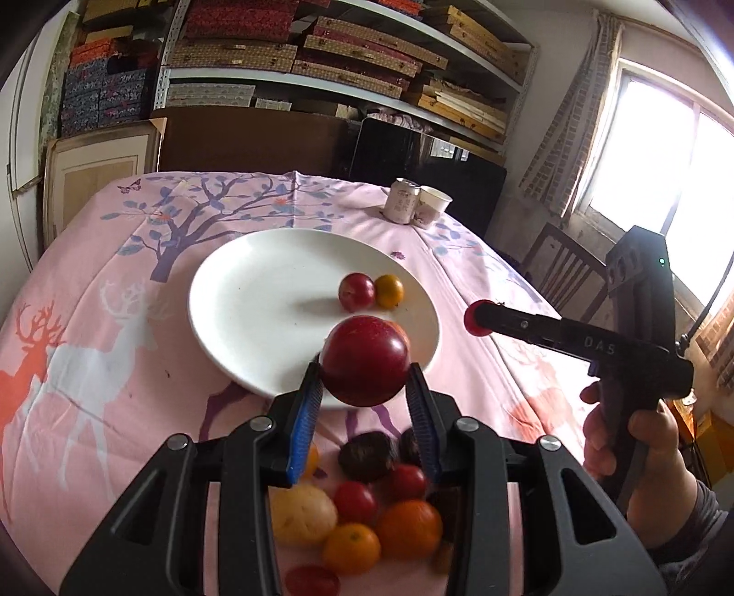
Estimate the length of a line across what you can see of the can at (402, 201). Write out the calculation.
True span ≈ 6.3 cm
Opposite edges: (387, 196), (415, 206)
Span in the image = √((415 - 387)² + (206 - 196)²) = 30 px
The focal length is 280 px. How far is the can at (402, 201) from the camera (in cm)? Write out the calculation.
Depth = focal length · true span / span in the image = 280 · 6.3 / 30 = 58.8 cm
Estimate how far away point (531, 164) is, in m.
1.32
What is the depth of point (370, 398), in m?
0.10
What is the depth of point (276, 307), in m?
0.28
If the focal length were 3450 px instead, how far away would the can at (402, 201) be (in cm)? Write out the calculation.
Depth = focal length · true span / span in the image = 3450 · 6.3 / 30 = 724.5 cm
